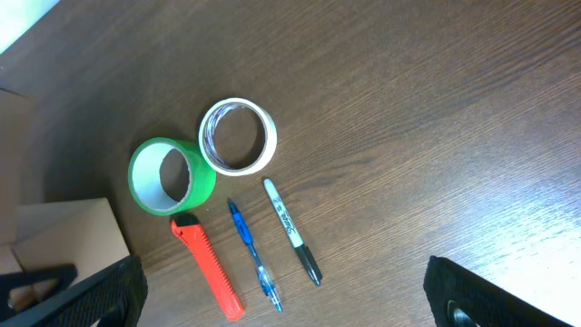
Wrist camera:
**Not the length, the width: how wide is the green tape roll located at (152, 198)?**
9.9 cm.

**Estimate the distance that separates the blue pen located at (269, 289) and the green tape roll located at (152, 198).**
17.9 cm.

